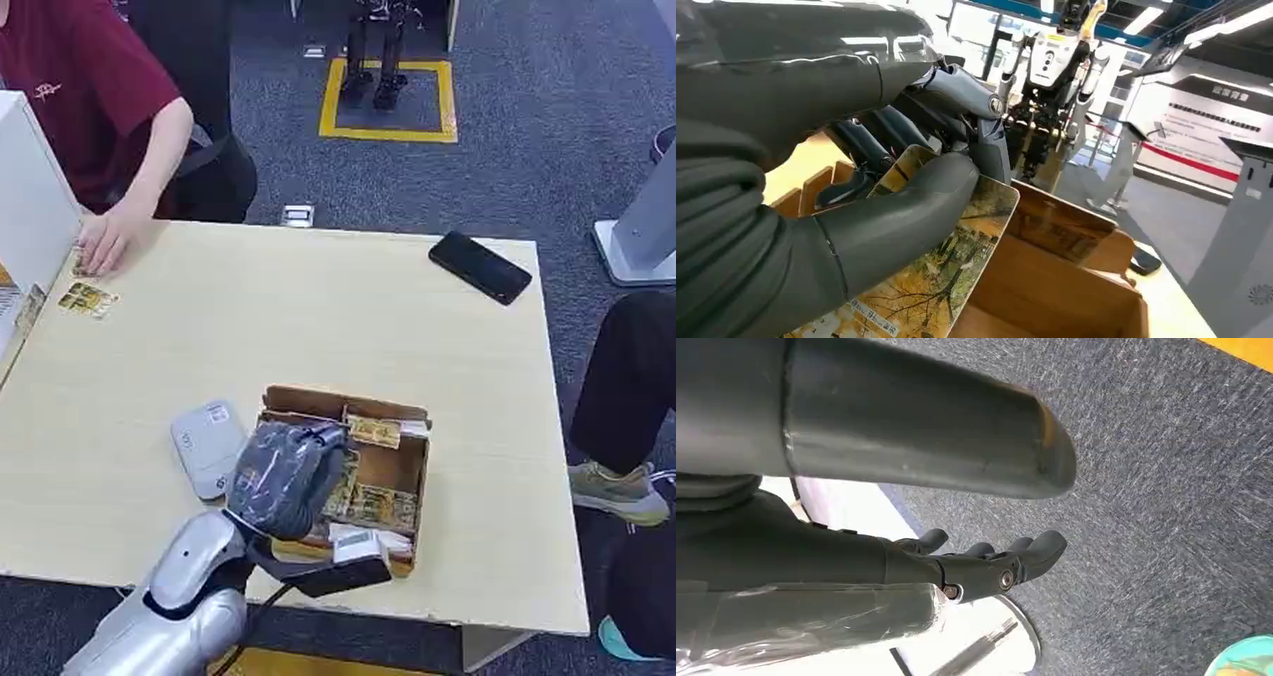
Measured from the camera, point x=1145, y=256 is 48.7 cm away.
Looking through the camera, point x=1135, y=274 is about 44.6 cm away.
